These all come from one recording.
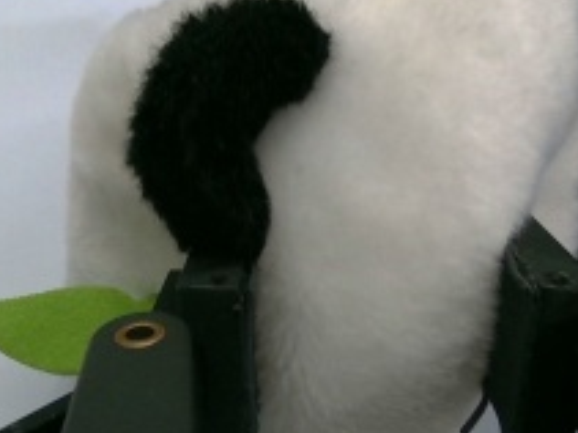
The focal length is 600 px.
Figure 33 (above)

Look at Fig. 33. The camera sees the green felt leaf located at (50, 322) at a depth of 126 mm.
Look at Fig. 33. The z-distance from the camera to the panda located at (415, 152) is 105 mm.
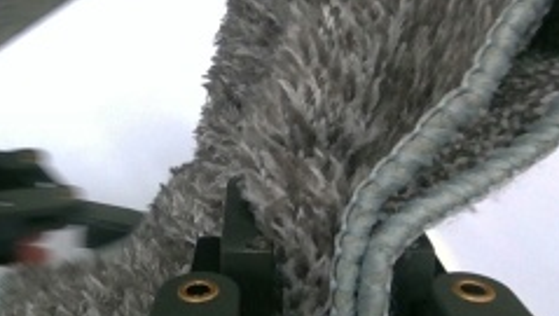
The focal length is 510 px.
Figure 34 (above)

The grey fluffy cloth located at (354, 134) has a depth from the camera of 90 mm.
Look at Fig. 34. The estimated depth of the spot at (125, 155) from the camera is 313 mm.
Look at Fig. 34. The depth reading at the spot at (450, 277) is 76 mm.
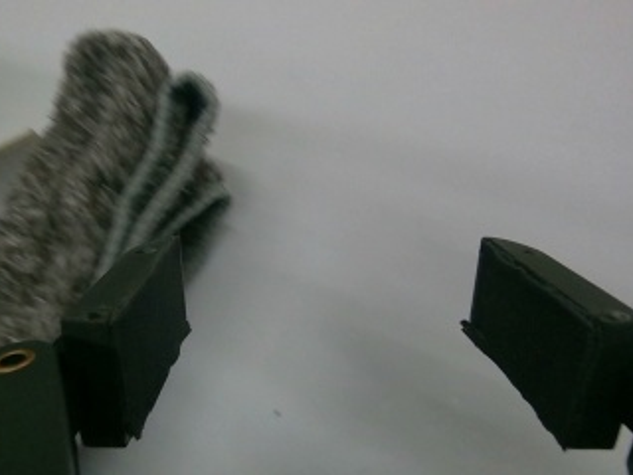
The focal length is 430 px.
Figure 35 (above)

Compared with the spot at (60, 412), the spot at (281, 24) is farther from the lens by 169 mm.
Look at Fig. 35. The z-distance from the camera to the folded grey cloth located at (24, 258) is 142 mm.
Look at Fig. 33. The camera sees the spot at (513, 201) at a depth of 95 mm.
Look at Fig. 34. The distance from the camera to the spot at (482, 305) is 70 mm.
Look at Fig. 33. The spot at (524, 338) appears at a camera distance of 77 mm.
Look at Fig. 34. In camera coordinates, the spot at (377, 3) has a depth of 90 mm.
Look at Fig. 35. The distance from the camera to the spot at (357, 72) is 200 mm.
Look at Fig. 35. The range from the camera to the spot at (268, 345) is 140 mm.
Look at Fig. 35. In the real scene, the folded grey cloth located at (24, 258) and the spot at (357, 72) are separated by 157 mm, point to point.
